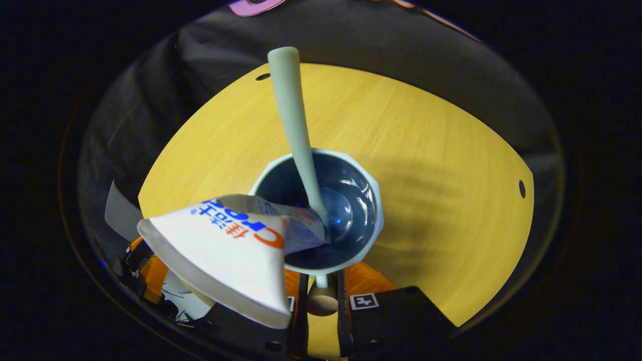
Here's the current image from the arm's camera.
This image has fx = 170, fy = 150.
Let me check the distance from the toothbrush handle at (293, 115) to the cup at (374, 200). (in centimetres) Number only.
6.4

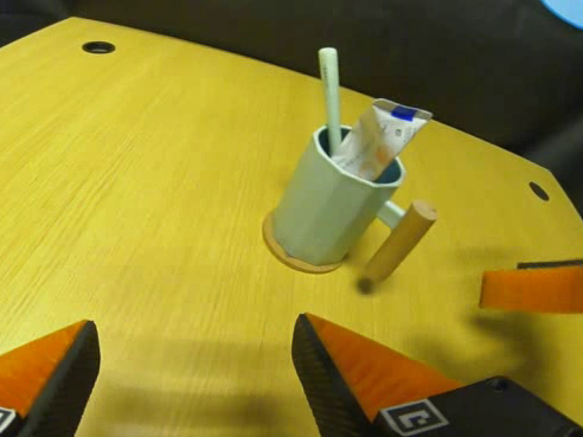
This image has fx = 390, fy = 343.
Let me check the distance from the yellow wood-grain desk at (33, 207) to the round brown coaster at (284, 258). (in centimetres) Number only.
20.2

